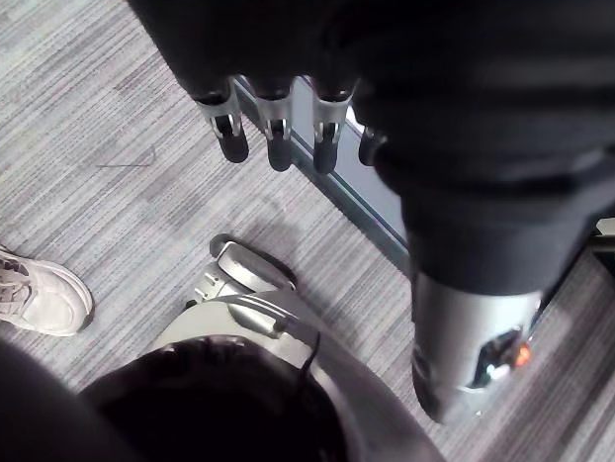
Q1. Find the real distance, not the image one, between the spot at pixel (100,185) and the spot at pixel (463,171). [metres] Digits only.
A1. 0.631

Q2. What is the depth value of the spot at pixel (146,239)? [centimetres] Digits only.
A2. 54.6

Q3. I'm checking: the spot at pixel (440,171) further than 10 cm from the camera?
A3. No

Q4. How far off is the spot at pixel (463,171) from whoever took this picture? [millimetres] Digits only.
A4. 61

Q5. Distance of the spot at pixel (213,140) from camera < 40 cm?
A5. No

